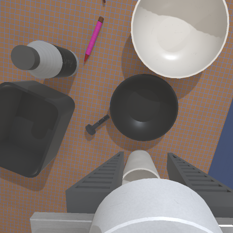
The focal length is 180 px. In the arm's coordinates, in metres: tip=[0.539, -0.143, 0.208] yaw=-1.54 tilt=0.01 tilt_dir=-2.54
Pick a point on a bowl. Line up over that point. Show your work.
Bowl: pixel (143, 107)
Where the gripper would land: (140, 113)
Gap right in the image ~ 0.007 m
Gap up in the image ~ 0.012 m
Image right, in the arm's axes = (cos(yaw), sin(yaw)) = (cos(-1.54), sin(-1.54)) = (0.031, -1.000)
Image up, in the arm's axes = (-sin(yaw), cos(yaw)) = (1.000, 0.031)
Move = gap right * image right + gap up * image up = 0.007 * (0.031, -1.000) + 0.012 * (1.000, 0.031) = (0.012, -0.007) m
New position = tip + move = (0.539, -0.143) + (0.012, -0.007) = (0.551, -0.150) m
Length of the move = sqrt(0.012**2 + (-0.007)**2) = 0.014 m
Lined up to begin with (within 0.02 m)? 0.014 < 0.02, so yes
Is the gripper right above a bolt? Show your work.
Bolt: pixel (96, 125)
Where the gripper would land: (140, 113)
Gap right in the image ~ -0.091 m
Gap up in the image ~ -0.025 m
Image right, in the arm's axes = (cos(yaw), sin(yaw)) = (cos(-1.54), sin(-1.54)) = (0.031, -1.000)
Image up, in the arm's axes = (-sin(yaw), cos(yaw)) = (1.000, 0.031)
Move = gap right * image right + gap up * image up = -0.091 * (0.031, -1.000) + (-0.025) * (1.000, 0.031) = (-0.028, 0.090) m
New position = tip + move = (0.539, -0.143) + (-0.028, 0.090) = (0.511, -0.053) m
Length of the move = sqrt((-0.028)**2 + 0.090**2) = 0.094 m
Lined up (within 0.02 m)? 0.094 >= 0.02, so no
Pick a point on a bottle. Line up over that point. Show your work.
Bottle: pixel (45, 60)
Where the gripper would land: (140, 113)
Gap right in the image ~ -0.136 m
Gap up in the image ~ 0.097 m
Image right, in the arm's axes = (cos(yaw), sin(yaw)) = (cos(-1.54), sin(-1.54)) = (0.031, -1.000)
Image up, in the arm's axes = (-sin(yaw), cos(yaw)) = (1.000, 0.031)
Move = gap right * image right + gap up * image up = -0.136 * (0.031, -1.000) + 0.097 * (1.000, 0.031) = (0.093, 0.139) m
New position = tip + move = (0.539, -0.143) + (0.093, 0.139) = (0.632, -0.004) m
Length of the move = sqrt(0.093**2 + 0.139**2) = 0.167 m
Lined up to begin with (within 0.02 m)? 0.167 >= 0.02, so no
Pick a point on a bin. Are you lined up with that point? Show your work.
Bin: pixel (25, 126)
Where the gripper would land: (140, 113)
Gap right in the image ~ -0.248 m
Gap up in the image ~ -0.036 m
Image right, in the arm's axes = (cos(yaw), sin(yaw)) = (cos(-1.54), sin(-1.54)) = (0.031, -1.000)
Image up, in the arm's axes = (-sin(yaw), cos(yaw)) = (1.000, 0.031)
Move = gap right * image right + gap up * image up = -0.248 * (0.031, -1.000) + (-0.036) * (1.000, 0.031) = (-0.044, 0.247) m
New position = tip + move = (0.539, -0.143) + (-0.044, 0.247) = (0.495, 0.104) m
Length of the move = sqrt((-0.044)**2 + 0.247**2) = 0.251 m
Lined up (within 0.02 m)? 0.251 >= 0.02, so no
